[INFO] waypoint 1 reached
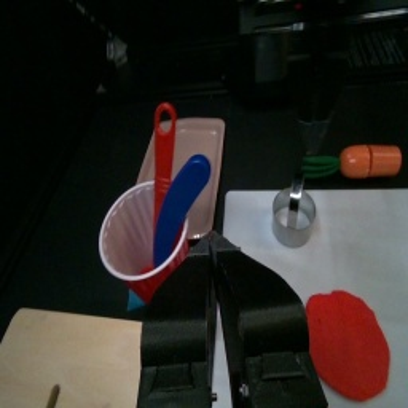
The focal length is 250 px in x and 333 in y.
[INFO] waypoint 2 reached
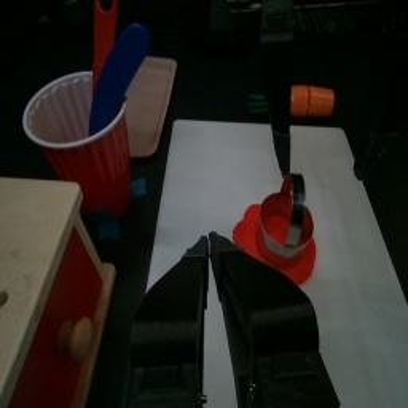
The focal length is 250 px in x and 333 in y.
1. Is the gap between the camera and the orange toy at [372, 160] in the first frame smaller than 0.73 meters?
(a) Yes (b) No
a
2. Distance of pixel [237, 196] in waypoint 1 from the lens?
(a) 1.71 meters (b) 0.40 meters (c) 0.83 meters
b
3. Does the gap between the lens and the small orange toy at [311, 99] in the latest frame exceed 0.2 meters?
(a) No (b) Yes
b
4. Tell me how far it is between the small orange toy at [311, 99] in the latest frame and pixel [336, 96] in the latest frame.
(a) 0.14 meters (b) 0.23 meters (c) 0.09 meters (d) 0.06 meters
c
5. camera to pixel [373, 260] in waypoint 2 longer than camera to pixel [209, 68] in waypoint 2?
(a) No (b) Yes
a
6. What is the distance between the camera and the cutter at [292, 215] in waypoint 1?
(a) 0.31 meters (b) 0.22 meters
a
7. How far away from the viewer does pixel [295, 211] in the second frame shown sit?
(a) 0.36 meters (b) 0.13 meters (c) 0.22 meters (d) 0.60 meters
c
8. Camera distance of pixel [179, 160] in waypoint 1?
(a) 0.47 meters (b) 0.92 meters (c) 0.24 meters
a
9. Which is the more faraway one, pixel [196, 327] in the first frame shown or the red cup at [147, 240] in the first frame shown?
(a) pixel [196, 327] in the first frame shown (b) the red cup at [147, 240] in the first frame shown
b
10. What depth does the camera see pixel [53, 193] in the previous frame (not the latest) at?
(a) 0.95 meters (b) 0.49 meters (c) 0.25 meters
b
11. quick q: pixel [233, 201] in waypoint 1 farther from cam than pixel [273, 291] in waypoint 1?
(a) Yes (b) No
a
